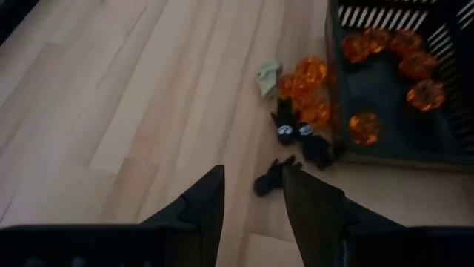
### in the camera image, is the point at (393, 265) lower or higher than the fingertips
The point at (393, 265) is lower in the camera image.

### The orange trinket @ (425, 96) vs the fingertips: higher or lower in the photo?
In the photo, the orange trinket @ (425, 96) appears higher than the fingertips.

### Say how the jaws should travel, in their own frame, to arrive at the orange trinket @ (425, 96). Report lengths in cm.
The move is 13.3 cm to the right, 2.2 cm up and 8.6 cm forward.

